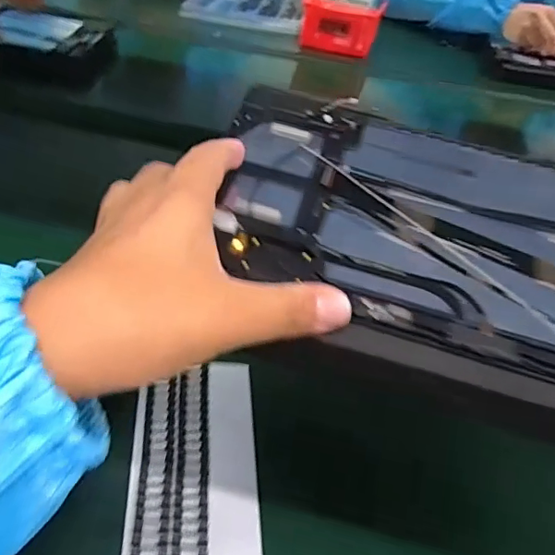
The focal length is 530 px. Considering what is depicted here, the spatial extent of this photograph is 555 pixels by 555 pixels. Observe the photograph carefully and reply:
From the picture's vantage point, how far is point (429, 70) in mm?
1053

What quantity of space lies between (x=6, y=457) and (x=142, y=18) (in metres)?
1.23

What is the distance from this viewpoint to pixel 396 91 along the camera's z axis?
1.13 meters

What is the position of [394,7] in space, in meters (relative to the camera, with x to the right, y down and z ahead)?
(0.212, -0.500, 1.015)

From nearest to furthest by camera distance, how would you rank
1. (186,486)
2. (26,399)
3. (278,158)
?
1. (26,399)
2. (278,158)
3. (186,486)

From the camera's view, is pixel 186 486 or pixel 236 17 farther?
pixel 236 17

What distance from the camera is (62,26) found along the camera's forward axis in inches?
30.17

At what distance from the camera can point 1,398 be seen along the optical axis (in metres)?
0.12

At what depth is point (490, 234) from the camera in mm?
248

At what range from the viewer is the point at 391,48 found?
1.07 meters

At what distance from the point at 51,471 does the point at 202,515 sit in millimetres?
170

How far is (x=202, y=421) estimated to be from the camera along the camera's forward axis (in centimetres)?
33.3

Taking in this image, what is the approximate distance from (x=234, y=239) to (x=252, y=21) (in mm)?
825

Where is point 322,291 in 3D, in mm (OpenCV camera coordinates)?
(15, 5, 190)

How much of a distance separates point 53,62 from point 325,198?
642 mm

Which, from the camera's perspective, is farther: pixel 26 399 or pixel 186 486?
pixel 186 486

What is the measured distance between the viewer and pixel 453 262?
0.756 feet

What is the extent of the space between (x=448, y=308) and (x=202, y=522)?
181 mm

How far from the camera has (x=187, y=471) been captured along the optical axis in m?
0.31

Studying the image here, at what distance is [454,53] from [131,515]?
99.6 cm

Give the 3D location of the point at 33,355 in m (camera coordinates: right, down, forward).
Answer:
(-0.063, 0.020, 0.131)

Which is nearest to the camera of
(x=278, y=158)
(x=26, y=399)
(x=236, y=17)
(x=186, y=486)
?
(x=26, y=399)
